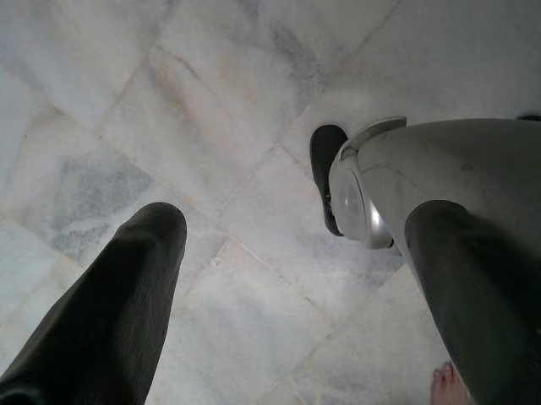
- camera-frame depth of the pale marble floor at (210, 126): 0.58 meters
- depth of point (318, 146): 0.55 meters
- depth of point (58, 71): 0.59 meters
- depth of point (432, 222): 0.09 meters
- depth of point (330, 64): 0.55 meters
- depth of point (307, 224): 0.60 meters
